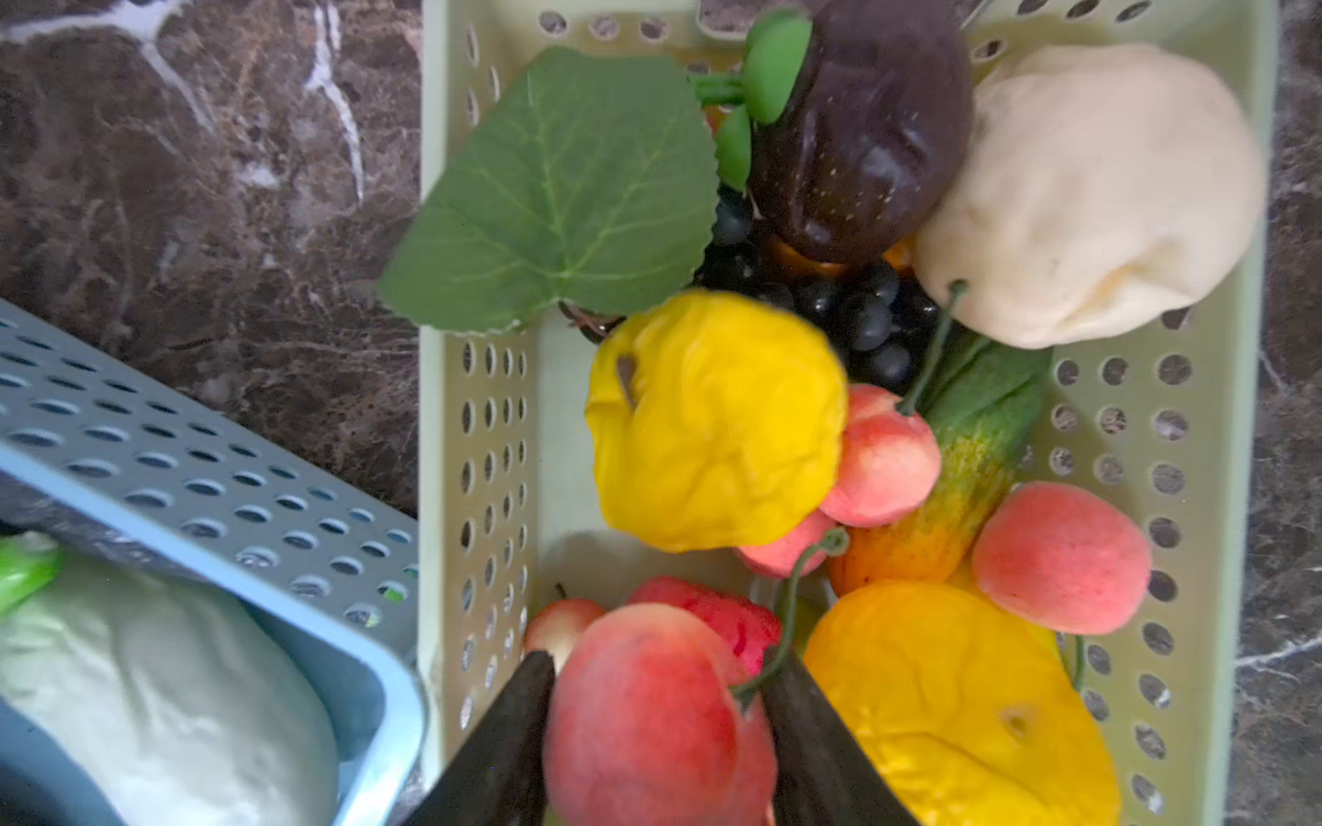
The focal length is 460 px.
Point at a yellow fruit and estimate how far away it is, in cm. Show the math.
Pixel: (718, 397)
Edge pixels: (696, 548), (732, 293)
Apparent size = √((732 - 696)² + (548 - 293)²) = 258 px
Actual size ≈ 5.6 cm
Distance from the camera = focal length × actual size / apparent size = 460 × 5.6 / 258 = 10.0 cm
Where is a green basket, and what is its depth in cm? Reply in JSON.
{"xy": [1145, 431], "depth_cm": 14.1}
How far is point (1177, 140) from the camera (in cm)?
10.4
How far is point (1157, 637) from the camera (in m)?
0.138
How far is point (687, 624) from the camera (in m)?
0.084
